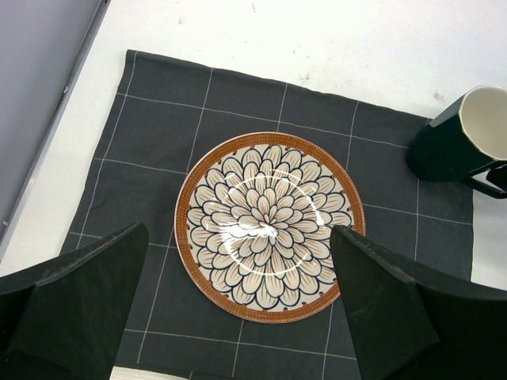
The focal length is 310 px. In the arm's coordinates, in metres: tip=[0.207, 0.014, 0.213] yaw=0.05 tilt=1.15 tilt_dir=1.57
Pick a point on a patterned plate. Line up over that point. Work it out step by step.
Patterned plate: at (261, 202)
Where the gripper would land: (225, 257)
Gap right in the picture ≈ 0.040 m
Gap up in the picture ≈ 0.063 m
Picture right, in the arm's axes = (cos(yaw), sin(yaw)) = (cos(0.05), sin(0.05)) = (0.999, 0.050)
Picture up, in the arm's axes = (-sin(yaw), cos(yaw)) = (-0.050, 0.999)
Move = gap right × picture right + gap up × picture up = 0.040 × (0.999, 0.050) + 0.063 × (-0.050, 0.999) = (0.037, 0.065) m
Goal = tip + move = (0.207, 0.014) + (0.037, 0.065) = (0.244, 0.079) m
Length of the move = √(0.037² + 0.065²) = 0.075 m
Lined up already (within 0.02 m)? 0.075 ≥ 0.02, so no
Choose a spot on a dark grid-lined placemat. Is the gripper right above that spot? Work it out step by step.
Dark grid-lined placemat: at (175, 108)
Where the gripper would land: (225, 257)
Gap right in the picture ≈ -0.067 m
Gap up in the picture ≈ 0.182 m
Picture right, in the arm's axes = (cos(yaw), sin(yaw)) = (cos(0.05), sin(0.05)) = (0.999, 0.050)
Picture up, in the arm's axes = (-sin(yaw), cos(yaw)) = (-0.050, 0.999)
Move = gap right × picture right + gap up × picture up = -0.067 × (0.999, 0.050) + 0.182 × (-0.050, 0.999) = (-0.076, 0.178) m
Goal = tip + move = (0.207, 0.014) + (-0.076, 0.178) = (0.131, 0.192) m
Length of the move = √((-0.076)² + 0.178²) = 0.194 m
Lined up (within 0.02 m)? 0.194 ≥ 0.02, so no
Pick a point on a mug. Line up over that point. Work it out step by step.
Mug: at (462, 144)
Where the gripper would land: (225, 257)
Gap right in the picture ≈ 0.228 m
Gap up in the picture ≈ 0.106 m
Picture right, in the arm's axes = (cos(yaw), sin(yaw)) = (cos(0.05), sin(0.05)) = (0.999, 0.050)
Picture up, in the arm's axes = (-sin(yaw), cos(yaw)) = (-0.050, 0.999)
Move = gap right × picture right + gap up × picture up = 0.228 × (0.999, 0.050) + 0.106 × (-0.050, 0.999) = (0.222, 0.117) m
Goal = tip + move = (0.207, 0.014) + (0.222, 0.117) = (0.429, 0.131) m
Length of the move = √(0.222² + 0.117²) = 0.251 m
Lined up already (within 0.02 m)? 0.251 ≥ 0.02, so no
